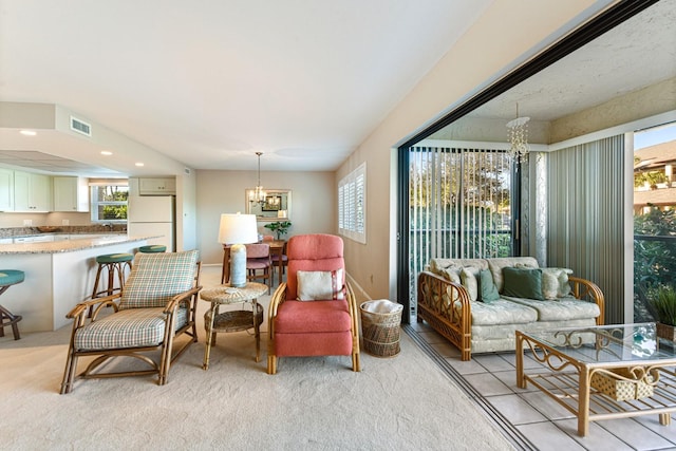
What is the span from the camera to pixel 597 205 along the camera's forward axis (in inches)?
129

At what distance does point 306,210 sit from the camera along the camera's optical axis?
7102 millimetres

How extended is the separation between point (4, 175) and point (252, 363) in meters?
6.77

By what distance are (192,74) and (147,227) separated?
187 inches

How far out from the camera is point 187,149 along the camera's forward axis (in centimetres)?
488

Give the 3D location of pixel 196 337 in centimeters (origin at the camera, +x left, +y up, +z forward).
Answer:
(145, -115, 287)

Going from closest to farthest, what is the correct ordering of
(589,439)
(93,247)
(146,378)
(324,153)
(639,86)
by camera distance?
(589,439), (146,378), (639,86), (93,247), (324,153)

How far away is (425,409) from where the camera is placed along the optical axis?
1.84m

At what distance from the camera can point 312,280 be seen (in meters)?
2.77

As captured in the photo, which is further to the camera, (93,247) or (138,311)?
(93,247)

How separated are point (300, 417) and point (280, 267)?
10.3ft

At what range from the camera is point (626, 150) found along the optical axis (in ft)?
9.78

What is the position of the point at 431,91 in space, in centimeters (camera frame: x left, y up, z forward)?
(-78, 113, 234)

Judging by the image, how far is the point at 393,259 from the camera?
3309 mm

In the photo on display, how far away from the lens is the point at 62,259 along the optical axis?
10.7ft

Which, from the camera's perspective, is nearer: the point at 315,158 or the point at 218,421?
the point at 218,421

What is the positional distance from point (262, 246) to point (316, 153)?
199 centimetres

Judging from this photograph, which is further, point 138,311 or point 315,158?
point 315,158

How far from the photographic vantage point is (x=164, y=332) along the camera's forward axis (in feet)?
7.11

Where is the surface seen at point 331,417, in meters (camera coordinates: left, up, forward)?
(0.04, -1.22, 1.77)

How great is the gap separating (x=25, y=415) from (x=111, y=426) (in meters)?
0.62

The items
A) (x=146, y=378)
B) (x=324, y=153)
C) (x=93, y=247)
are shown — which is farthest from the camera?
(x=324, y=153)

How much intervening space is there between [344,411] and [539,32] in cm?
240
